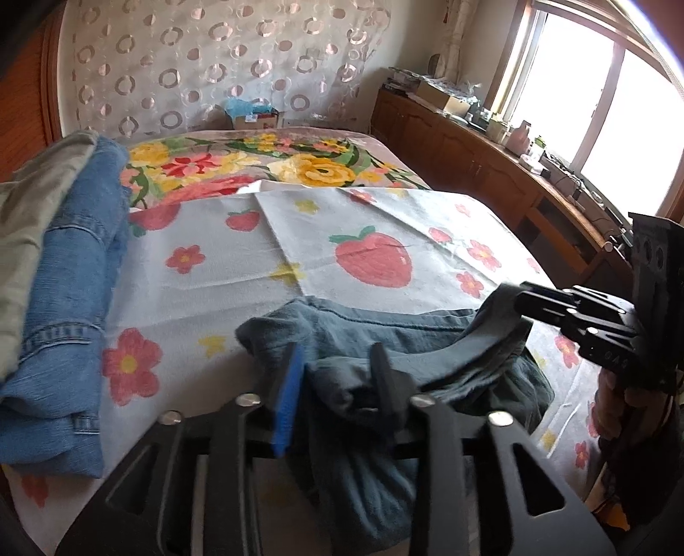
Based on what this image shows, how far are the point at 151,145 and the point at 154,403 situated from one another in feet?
3.678

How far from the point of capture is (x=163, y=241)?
20.0 cm

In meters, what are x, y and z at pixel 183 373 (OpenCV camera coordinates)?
(-0.094, 0.052, 0.139)

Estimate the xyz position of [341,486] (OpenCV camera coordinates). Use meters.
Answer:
(0.003, 0.095, 0.102)

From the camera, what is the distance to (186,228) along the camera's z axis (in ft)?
0.707

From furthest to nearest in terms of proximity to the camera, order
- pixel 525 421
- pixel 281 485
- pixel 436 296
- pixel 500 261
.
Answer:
pixel 500 261 > pixel 436 296 > pixel 525 421 > pixel 281 485

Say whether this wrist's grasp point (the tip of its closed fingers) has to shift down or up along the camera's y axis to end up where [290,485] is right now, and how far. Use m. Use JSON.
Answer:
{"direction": "down", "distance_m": 0.071}

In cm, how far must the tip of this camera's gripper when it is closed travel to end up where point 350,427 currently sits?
3.6

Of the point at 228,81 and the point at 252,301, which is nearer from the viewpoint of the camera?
the point at 252,301

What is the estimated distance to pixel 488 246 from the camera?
0.305m

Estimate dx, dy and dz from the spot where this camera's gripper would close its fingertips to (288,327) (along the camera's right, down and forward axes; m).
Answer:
(-0.024, -0.015, 0.005)

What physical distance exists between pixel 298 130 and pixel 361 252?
3.820 ft

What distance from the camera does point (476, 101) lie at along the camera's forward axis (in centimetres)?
126.6

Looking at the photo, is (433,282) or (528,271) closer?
(433,282)

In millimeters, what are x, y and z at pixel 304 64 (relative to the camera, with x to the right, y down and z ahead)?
(-203, -1495, 1287)

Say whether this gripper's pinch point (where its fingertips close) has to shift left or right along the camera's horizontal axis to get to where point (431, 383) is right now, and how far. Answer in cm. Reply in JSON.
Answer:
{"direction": "right", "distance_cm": 4.8}

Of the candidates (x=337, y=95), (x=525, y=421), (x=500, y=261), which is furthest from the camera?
(x=337, y=95)

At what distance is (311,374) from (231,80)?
1.863 meters

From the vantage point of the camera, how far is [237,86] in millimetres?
1251

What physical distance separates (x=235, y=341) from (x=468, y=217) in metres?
0.343

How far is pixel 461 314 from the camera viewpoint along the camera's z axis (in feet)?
0.688

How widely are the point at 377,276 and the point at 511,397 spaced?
0.147 m

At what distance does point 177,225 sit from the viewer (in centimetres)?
21.6

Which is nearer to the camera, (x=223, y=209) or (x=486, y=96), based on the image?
(x=223, y=209)

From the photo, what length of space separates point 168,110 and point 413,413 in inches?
75.73

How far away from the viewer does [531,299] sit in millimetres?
125

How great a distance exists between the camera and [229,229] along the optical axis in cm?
22.6
